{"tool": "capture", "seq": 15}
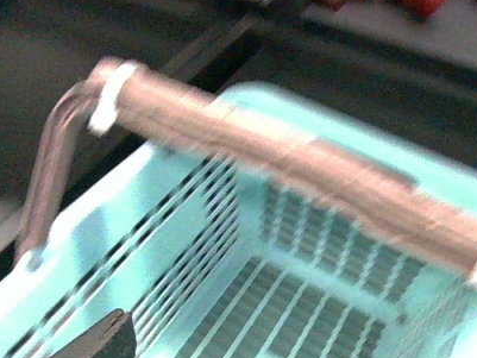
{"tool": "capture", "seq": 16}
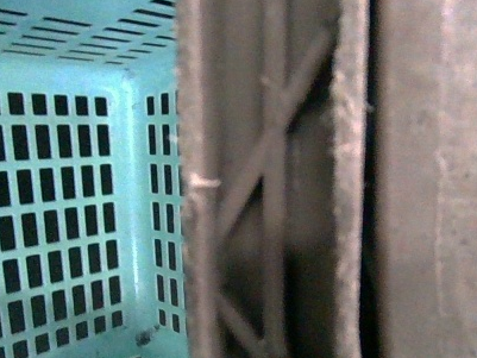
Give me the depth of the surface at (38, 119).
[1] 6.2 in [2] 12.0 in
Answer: 2
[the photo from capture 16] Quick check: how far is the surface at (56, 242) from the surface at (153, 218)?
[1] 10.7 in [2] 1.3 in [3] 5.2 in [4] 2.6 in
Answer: 4
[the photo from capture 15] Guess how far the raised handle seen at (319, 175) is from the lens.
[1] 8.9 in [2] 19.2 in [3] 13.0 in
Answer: 1
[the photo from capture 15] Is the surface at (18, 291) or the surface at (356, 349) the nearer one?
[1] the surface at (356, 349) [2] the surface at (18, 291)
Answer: 2
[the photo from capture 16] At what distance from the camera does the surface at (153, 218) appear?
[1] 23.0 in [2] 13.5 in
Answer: 2
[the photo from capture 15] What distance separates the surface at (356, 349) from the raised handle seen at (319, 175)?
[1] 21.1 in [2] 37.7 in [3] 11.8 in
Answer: 3
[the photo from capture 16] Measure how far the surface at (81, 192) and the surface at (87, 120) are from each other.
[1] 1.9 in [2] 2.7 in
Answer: 1
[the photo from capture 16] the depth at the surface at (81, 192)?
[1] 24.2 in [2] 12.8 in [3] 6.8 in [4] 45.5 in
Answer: 2
